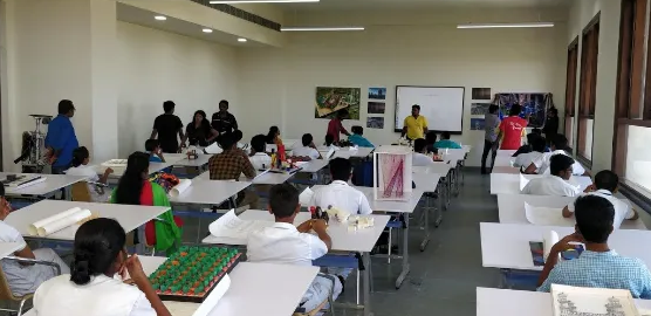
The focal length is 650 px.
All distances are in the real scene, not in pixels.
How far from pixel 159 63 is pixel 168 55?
320 mm

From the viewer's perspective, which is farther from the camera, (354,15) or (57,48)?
(354,15)

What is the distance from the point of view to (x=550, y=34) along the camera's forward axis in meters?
12.8

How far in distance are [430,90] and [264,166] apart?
7.36 metres

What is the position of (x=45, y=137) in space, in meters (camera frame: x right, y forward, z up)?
(-3.38, 7.98, 0.25)

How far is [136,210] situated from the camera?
4.39m

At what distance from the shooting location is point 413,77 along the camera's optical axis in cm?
1373

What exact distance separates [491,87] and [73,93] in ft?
27.0

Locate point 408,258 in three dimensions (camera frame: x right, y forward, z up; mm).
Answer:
(725, 5680, -879)

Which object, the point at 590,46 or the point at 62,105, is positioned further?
the point at 590,46

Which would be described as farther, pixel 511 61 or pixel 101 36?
pixel 511 61

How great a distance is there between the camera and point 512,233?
356cm

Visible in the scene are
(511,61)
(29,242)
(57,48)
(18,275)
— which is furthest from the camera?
(511,61)

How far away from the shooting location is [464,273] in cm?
543

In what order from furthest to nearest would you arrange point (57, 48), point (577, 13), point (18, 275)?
point (577, 13) > point (57, 48) > point (18, 275)

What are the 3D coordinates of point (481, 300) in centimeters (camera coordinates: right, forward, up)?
(59, 244, -54)

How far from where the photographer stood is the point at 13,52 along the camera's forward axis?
8.44 metres

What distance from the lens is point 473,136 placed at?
1363 centimetres

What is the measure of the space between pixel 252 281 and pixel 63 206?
230 cm

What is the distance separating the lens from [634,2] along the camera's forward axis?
20.9 ft

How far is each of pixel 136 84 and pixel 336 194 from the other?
707cm

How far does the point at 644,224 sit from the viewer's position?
15.8ft

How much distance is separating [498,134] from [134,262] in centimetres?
1036
